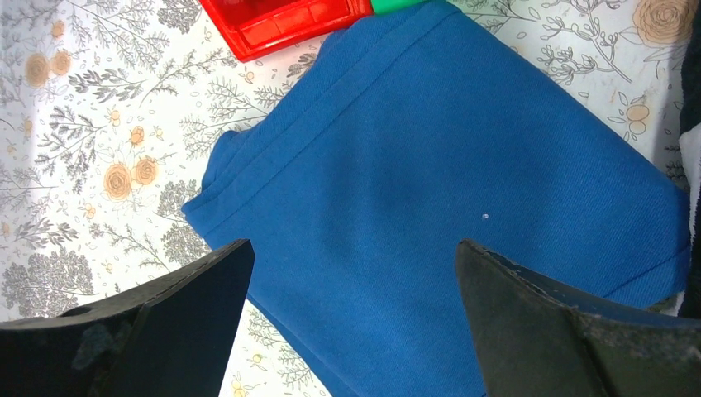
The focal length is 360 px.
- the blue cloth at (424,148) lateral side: right
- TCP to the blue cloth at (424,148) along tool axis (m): 0.108
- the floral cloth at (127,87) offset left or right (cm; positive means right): -23.9
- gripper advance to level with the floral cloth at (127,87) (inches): 9.9
